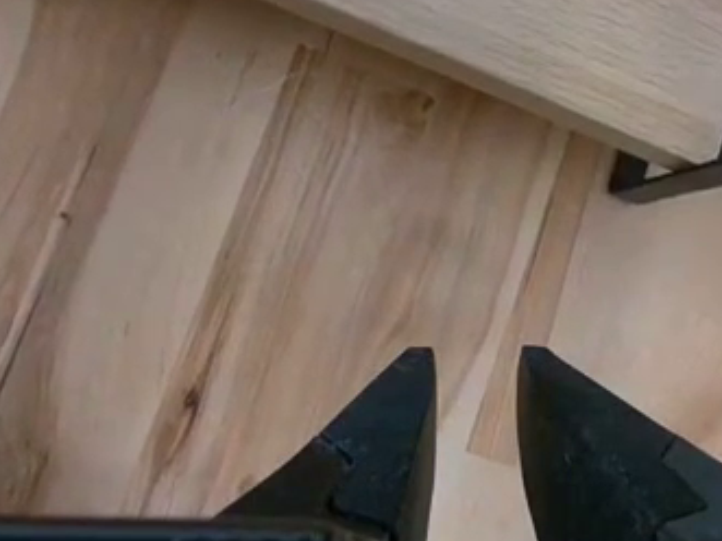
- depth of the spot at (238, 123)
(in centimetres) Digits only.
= 20.7
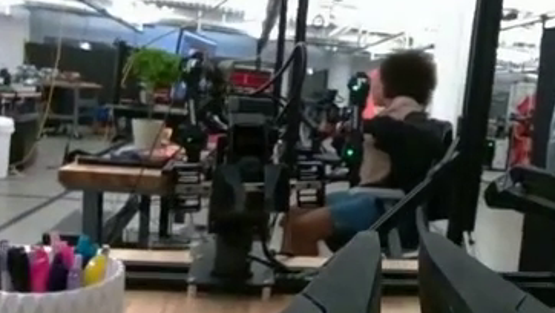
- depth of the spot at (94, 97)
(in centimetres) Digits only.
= 551.4
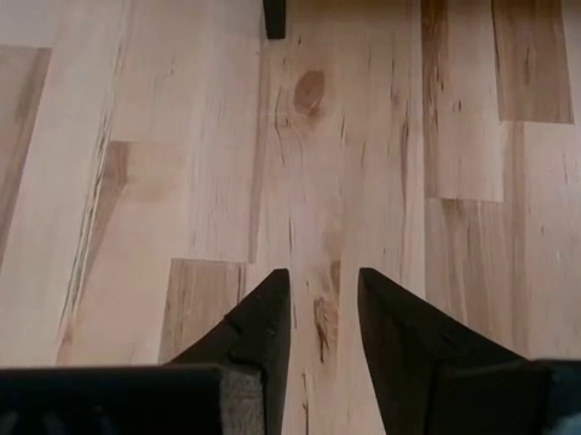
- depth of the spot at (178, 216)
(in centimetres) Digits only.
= 21.0
